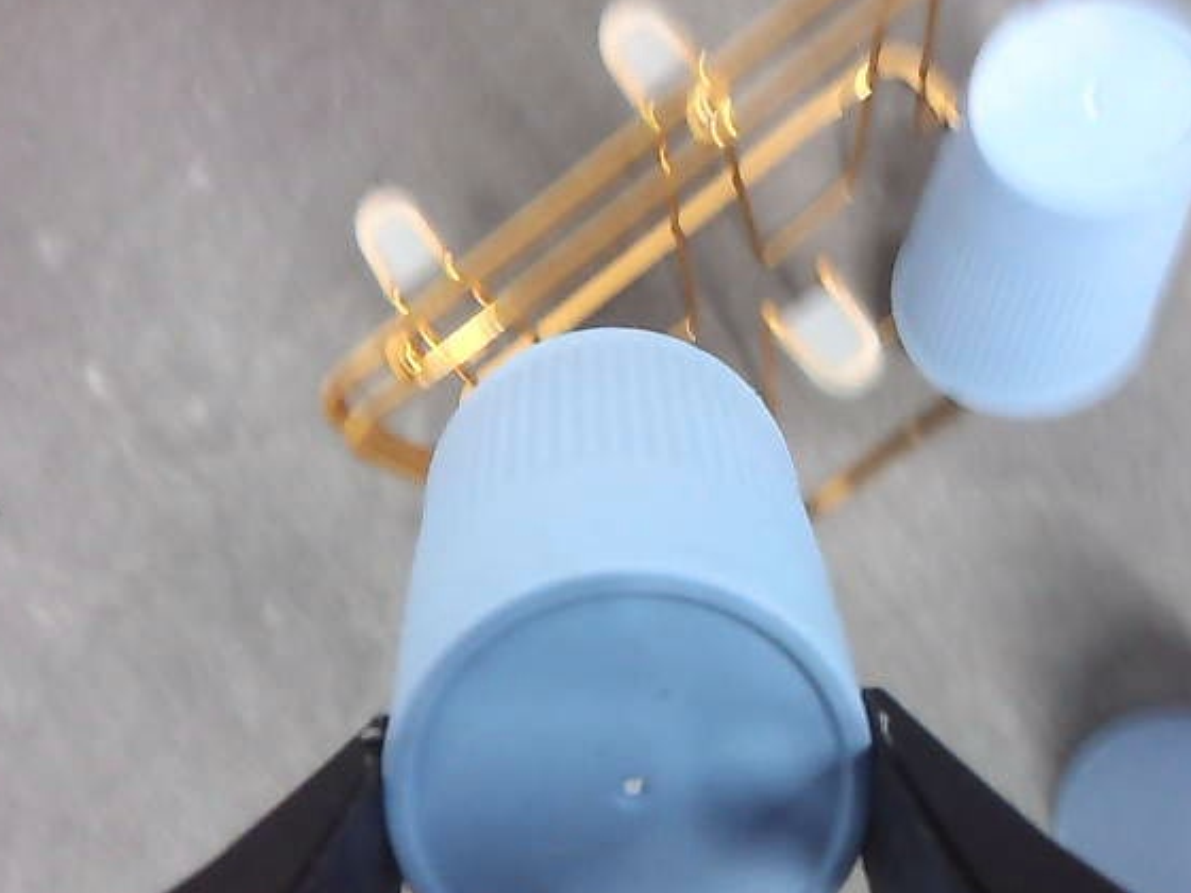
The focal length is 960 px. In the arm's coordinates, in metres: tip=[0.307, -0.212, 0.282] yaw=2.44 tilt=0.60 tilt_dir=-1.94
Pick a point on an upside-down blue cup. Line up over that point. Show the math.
Upside-down blue cup: pixel (630, 672)
Spot straight below the gripper: (640, 734)
Offset right in the picture: about 0.003 m
Offset up in the picture: about 0.007 m
Picture right, in the arm's axes = (cos(yaw), sin(yaw)) = (cos(2.44), sin(2.44)) = (-0.764, 0.645)
Picture up, in the arm's axes = (-sin(yaw), cos(yaw)) = (-0.645, -0.764)
Move = offset right * picture right + offset up * picture up = 0.003 * (-0.764, 0.645) + 0.007 * (-0.645, -0.764) = (-0.007, -0.003) m
Target = tip + move = (0.307, -0.212) + (-0.007, -0.003) = (0.300, -0.215) m
Distance to move = sqrt((-0.007)^2 + (-0.003)^2) = 0.008 m
Lined up before the move (within 0.02 m)? 0.008 < 0.02, so yes
